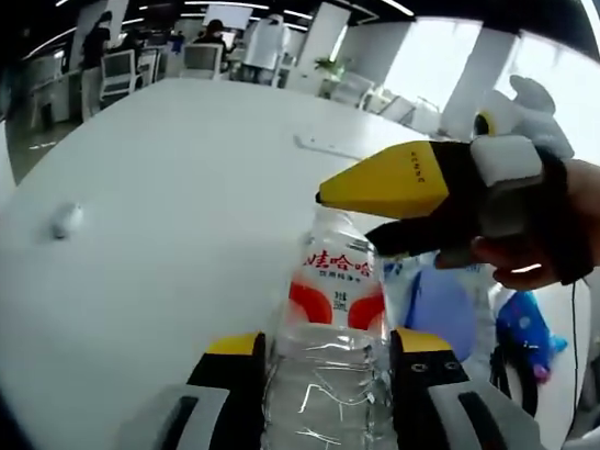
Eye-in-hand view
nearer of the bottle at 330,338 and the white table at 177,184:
The bottle.
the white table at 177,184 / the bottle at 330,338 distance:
20.3cm.
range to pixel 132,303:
11.2cm.
